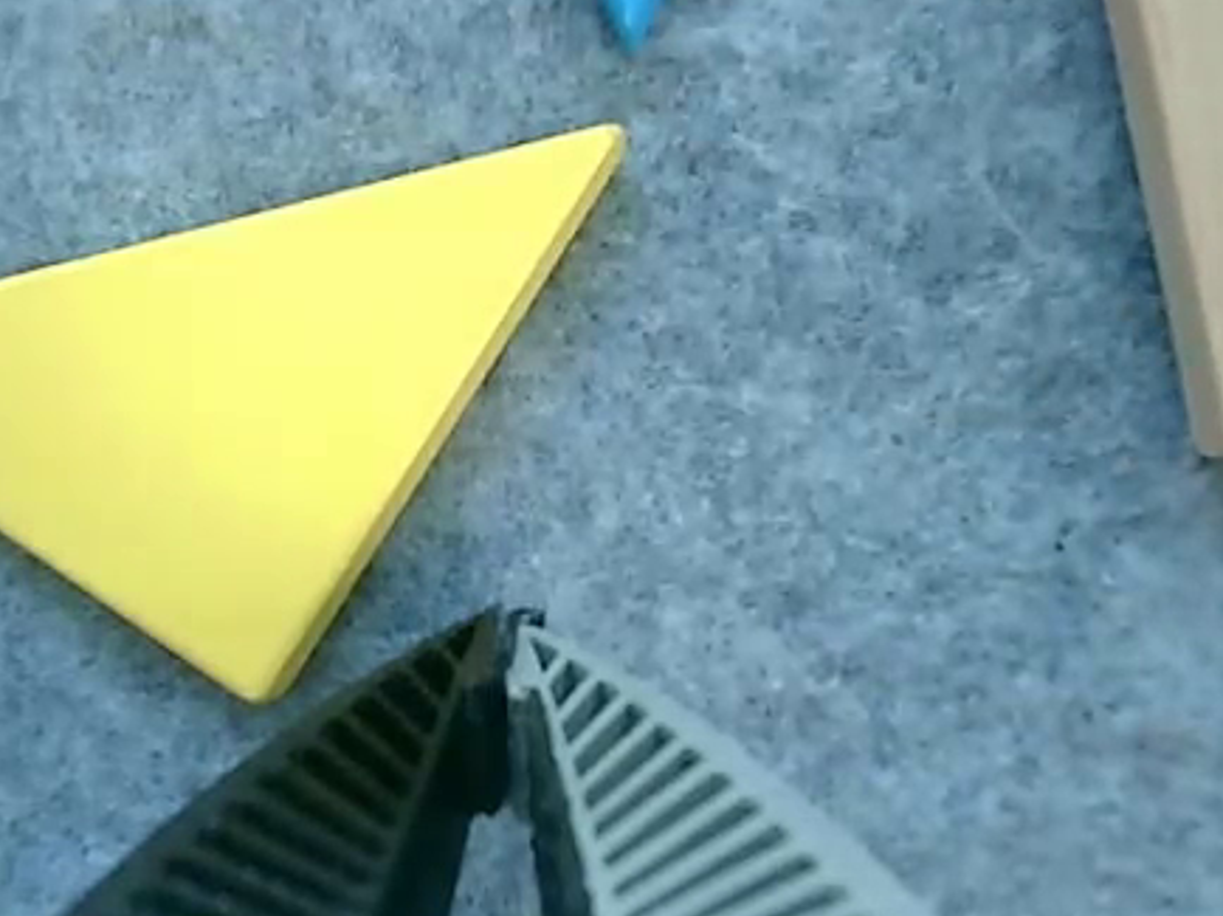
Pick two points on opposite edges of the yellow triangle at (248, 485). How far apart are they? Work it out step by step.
Real size ≈ 4.5 cm
Opposite edges: (184, 233), (297, 673)
Size in pixels = √((297 - 184)² + (673 - 233)²) = 454 px
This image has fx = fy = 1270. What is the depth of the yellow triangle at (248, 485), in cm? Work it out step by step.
Distance from the camera = focal length · real size / size in pixels = 1270 · 4.5 / 454 = 12.6 cm
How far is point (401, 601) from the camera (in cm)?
13.0
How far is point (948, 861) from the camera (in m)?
0.123
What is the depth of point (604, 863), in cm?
8.8
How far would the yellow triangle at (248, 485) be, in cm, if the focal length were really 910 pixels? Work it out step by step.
Distance from the camera = focal length · real size / size in pixels = 910 · 4.5 / 454 = 9.0 cm
